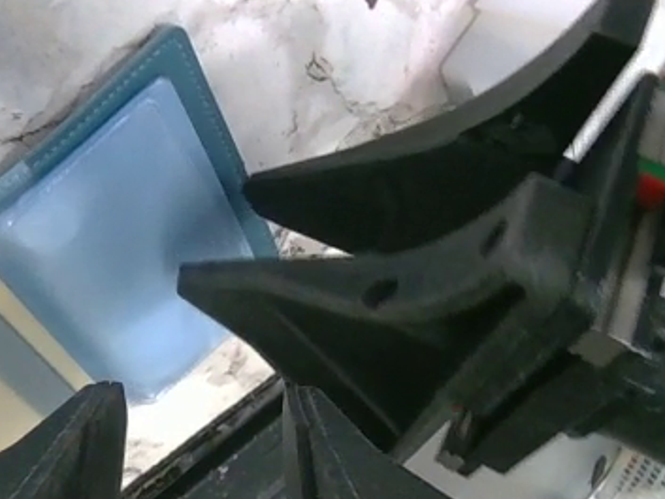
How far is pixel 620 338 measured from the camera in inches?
5.15

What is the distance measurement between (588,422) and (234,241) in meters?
0.123

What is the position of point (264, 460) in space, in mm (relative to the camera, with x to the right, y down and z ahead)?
(-32, 99, 340)

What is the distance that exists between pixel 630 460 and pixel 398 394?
0.869 m

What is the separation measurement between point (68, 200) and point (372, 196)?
0.085m

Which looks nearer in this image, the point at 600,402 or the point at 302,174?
the point at 600,402

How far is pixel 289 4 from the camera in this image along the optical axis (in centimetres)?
23.9

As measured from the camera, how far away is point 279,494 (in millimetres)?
364

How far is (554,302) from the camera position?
0.422 ft

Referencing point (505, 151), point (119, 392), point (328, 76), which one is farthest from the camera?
point (328, 76)

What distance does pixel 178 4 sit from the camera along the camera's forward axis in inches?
8.12

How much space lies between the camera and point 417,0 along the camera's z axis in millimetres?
289

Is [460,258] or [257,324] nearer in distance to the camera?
[460,258]

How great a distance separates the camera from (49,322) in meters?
0.199

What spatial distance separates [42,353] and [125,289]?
0.102 feet

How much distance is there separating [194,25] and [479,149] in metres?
0.088

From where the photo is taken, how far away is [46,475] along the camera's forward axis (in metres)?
0.087

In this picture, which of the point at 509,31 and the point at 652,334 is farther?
the point at 509,31

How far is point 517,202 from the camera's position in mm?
138

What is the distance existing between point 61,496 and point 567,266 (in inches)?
3.48

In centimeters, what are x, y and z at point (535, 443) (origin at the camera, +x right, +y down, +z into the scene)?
(4.6, 4.4, 17.2)

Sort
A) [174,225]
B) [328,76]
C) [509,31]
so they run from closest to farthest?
[174,225] < [328,76] < [509,31]

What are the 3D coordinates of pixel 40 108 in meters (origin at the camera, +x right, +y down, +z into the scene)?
(-0.075, -0.036, 0.185)
